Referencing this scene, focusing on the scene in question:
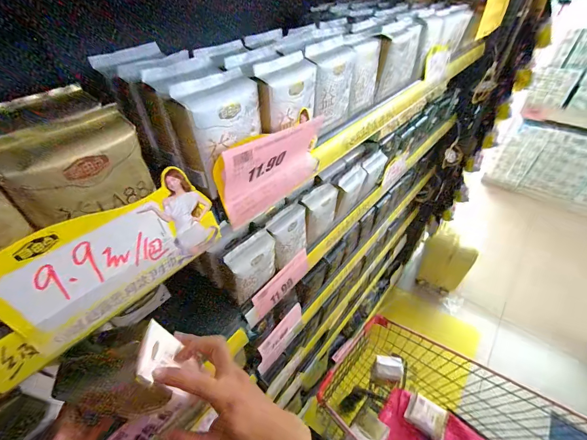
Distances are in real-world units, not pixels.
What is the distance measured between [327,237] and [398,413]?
0.740 m

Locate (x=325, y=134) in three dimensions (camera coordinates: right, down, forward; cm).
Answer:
(5.0, -13.5, 43.4)

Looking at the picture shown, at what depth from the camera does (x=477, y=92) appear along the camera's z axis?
0.924 metres

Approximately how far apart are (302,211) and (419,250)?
1.375 m

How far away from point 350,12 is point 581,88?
6.630 feet

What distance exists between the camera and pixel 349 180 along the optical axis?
0.582 meters

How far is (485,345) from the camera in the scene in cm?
162.0

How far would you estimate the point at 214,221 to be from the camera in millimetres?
313

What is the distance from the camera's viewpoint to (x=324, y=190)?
54.9 cm

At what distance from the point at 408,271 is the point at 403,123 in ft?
3.999

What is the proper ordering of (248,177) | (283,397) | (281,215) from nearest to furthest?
(248,177), (281,215), (283,397)

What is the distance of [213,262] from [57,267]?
0.233 meters

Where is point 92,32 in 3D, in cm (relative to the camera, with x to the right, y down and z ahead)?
(-24.8, -23.2, 34.4)

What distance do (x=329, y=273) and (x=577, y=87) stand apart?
2.208 metres

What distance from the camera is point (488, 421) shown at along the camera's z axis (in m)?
0.860

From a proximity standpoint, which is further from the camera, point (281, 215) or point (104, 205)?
point (281, 215)

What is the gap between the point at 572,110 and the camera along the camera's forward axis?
5.945 ft

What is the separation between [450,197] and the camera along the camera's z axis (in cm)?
136.9

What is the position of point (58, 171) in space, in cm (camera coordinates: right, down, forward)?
(-16.2, -3.4, 19.1)

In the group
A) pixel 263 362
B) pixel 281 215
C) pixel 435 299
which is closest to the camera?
pixel 281 215

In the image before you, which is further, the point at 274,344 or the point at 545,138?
the point at 545,138

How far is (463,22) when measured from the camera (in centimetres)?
69.6

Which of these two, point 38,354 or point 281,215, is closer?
point 38,354
